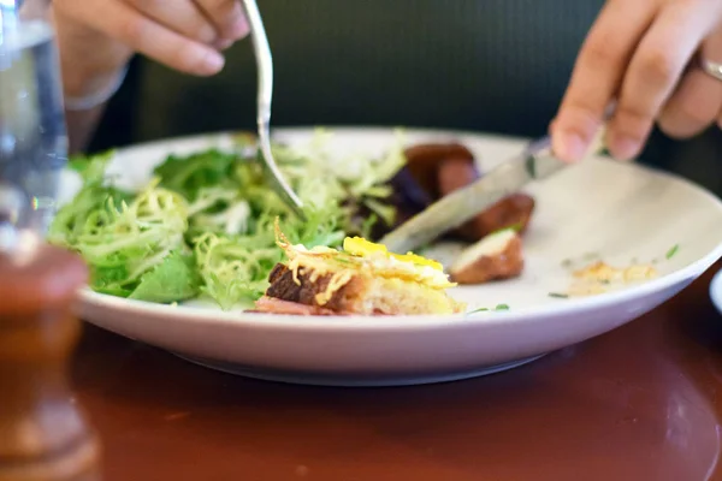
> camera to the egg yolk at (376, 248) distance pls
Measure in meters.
Depth: 0.453 m.
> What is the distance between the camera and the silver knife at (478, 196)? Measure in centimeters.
Around 57.8 cm.
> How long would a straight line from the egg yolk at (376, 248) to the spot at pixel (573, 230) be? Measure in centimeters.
About 18.6 cm apart.
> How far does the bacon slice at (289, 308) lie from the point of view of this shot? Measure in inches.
17.5 in.
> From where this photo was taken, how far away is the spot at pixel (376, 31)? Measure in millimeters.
Depth: 779 mm.
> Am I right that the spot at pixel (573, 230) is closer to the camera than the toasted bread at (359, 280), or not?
No.
